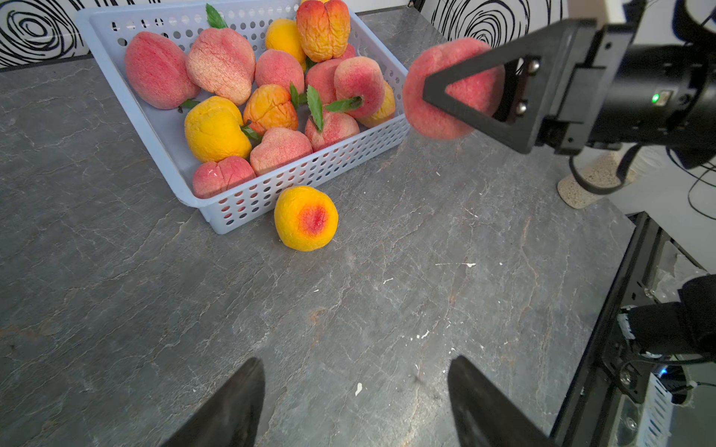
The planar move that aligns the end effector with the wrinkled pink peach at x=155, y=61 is 22 centimetres to the left and 12 centimetres up.
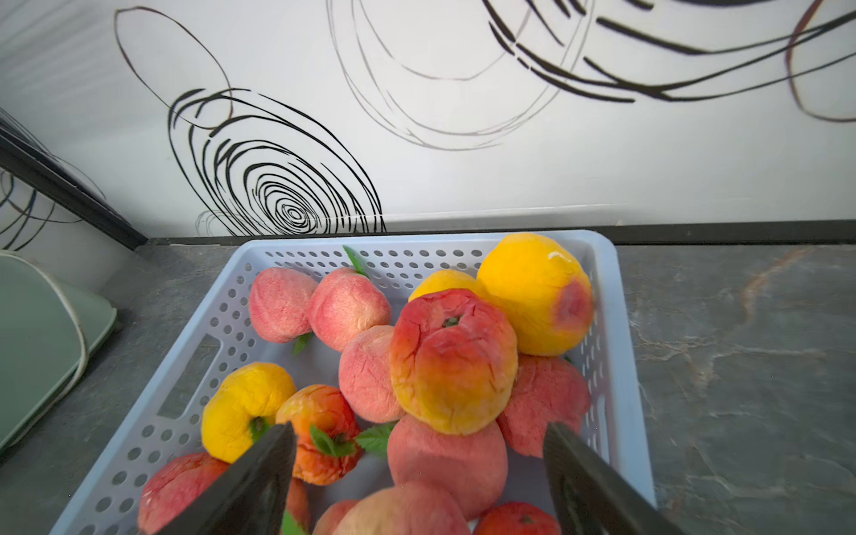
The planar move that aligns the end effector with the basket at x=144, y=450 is 22 centimetres to the left and 14 centimetres down.
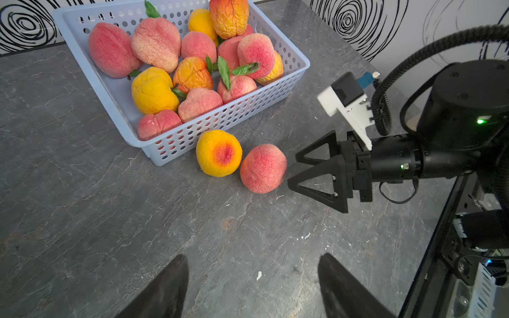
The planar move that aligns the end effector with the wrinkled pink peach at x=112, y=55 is 22 centimetres to the left and 10 centimetres up.
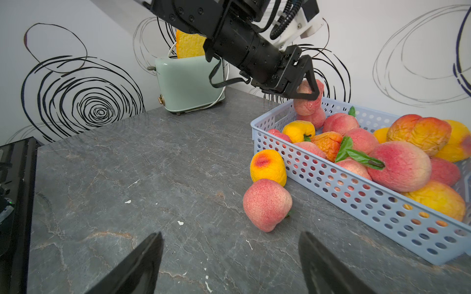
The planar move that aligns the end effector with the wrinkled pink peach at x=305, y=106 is 15 centimetres to the right and 0 centimetres up.
